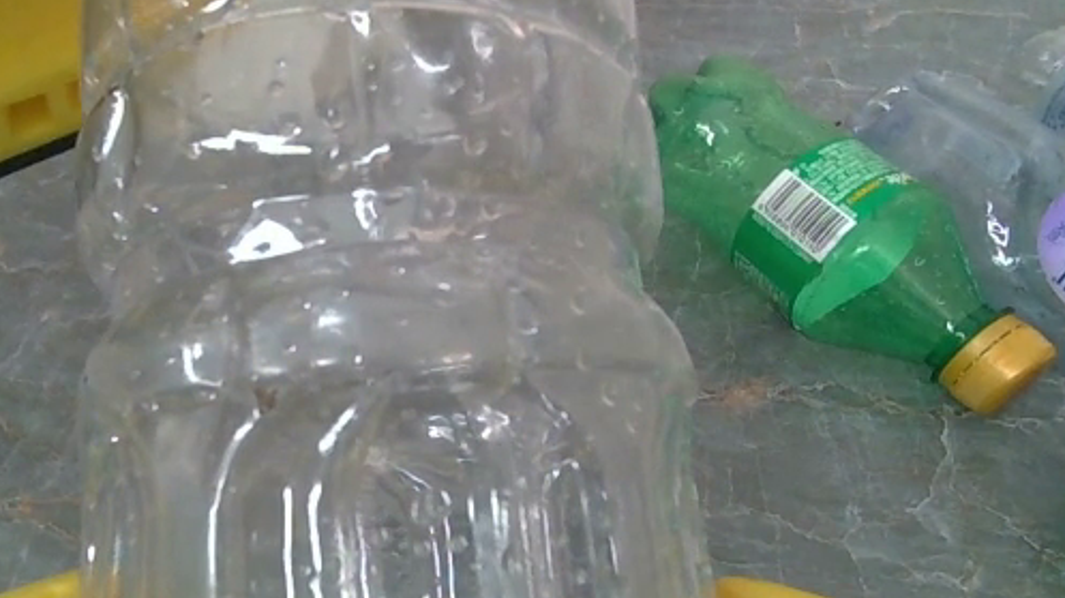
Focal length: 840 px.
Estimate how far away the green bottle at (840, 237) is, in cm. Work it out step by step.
Real size ≈ 16.1 cm
Endpoints: (672, 77), (1009, 397)
Size in pixels = √((1009 - 672)² + (397 - 77)²) = 465 px
Distance = focal length × real size / size in pixels = 840 × 16.1 / 465 = 29.1 cm
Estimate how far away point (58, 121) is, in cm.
14.3
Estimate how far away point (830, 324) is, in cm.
28.5
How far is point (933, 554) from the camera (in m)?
0.242
